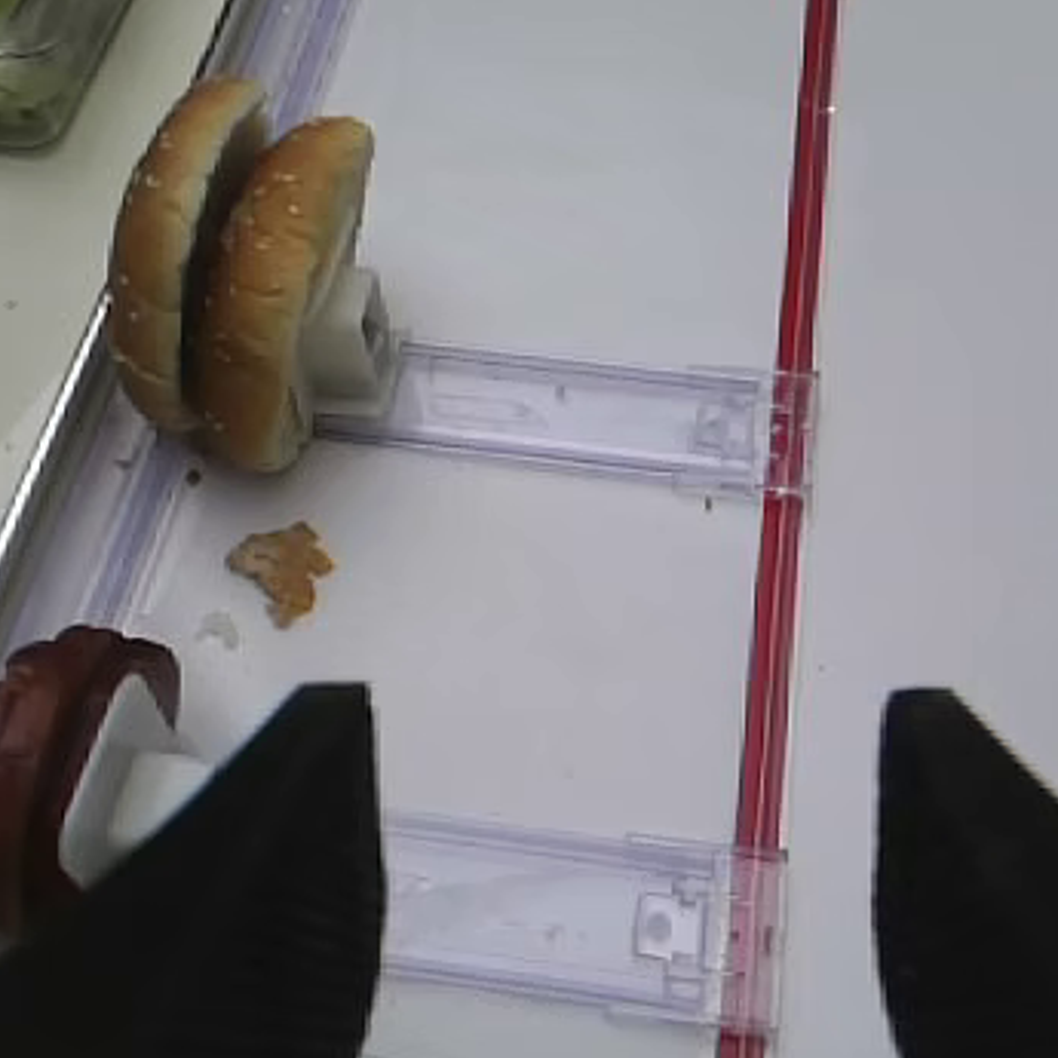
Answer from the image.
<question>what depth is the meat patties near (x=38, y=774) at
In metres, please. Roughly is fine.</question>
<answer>0.28 metres</answer>
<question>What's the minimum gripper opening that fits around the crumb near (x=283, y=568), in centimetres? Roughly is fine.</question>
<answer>2 centimetres</answer>
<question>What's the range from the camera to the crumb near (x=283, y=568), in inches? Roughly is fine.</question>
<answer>15 inches</answer>
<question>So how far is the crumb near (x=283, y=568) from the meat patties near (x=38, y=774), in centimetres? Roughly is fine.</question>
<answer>10 centimetres</answer>
